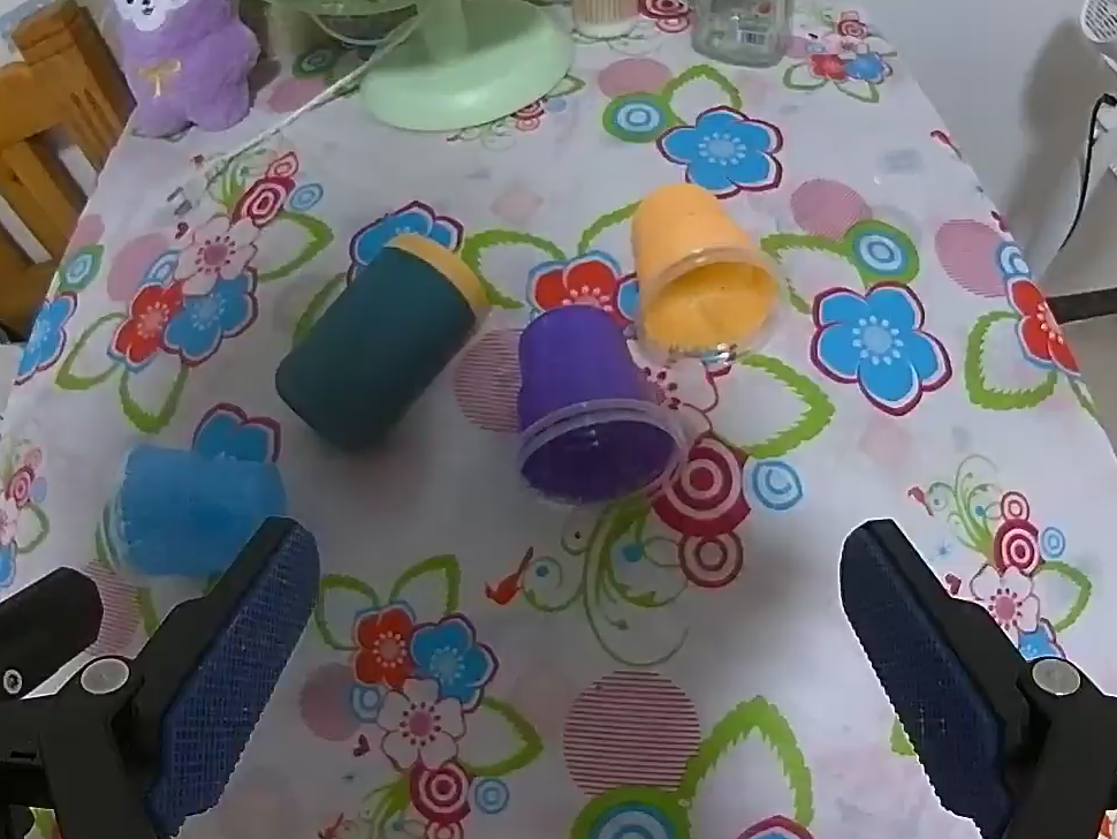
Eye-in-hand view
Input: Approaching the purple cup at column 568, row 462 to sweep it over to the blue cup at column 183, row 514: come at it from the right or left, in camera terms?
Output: right
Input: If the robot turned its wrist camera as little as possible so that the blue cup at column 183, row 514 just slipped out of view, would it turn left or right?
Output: right
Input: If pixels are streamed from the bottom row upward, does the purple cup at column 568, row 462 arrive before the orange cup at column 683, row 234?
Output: yes
